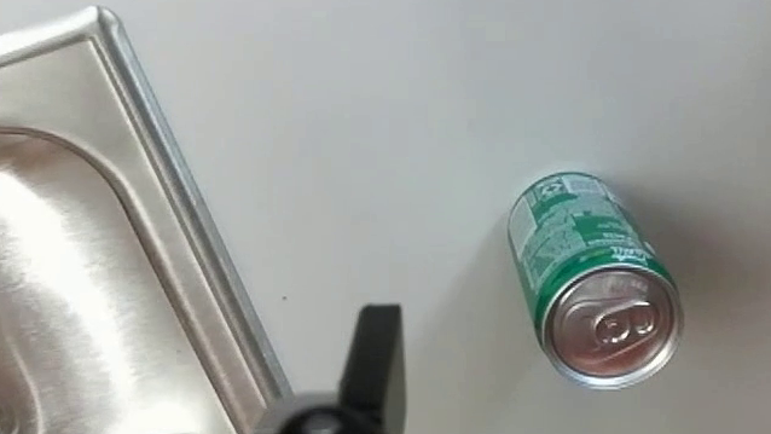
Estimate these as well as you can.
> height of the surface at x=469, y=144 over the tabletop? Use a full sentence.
The surface at x=469, y=144 is 0 millimeters above the tabletop.
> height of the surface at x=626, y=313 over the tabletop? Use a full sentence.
Relative to the tabletop, the height of the surface at x=626, y=313 is 101 millimeters.
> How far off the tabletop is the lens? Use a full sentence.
The camera is 389 millimeters above the tabletop.
